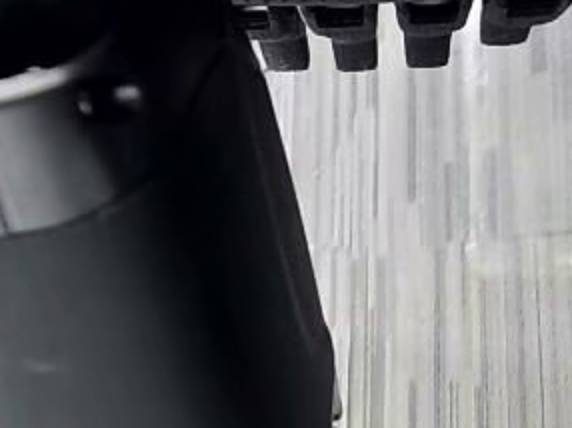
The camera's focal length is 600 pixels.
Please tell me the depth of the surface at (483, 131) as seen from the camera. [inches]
The distance between the lens and the surface at (483, 131) is 38.6 inches.
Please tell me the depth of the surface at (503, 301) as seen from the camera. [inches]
The distance between the lens and the surface at (503, 301) is 36.4 inches.
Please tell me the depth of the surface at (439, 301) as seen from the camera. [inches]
The distance between the lens and the surface at (439, 301) is 41.8 inches.
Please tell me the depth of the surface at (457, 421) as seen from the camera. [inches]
The distance between the lens and the surface at (457, 421) is 39.5 inches.
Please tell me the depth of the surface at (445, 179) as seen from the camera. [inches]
The distance between the lens and the surface at (445, 179) is 41.8 inches.
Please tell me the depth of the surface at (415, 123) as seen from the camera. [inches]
The distance between the lens and the surface at (415, 123) is 45.4 inches.
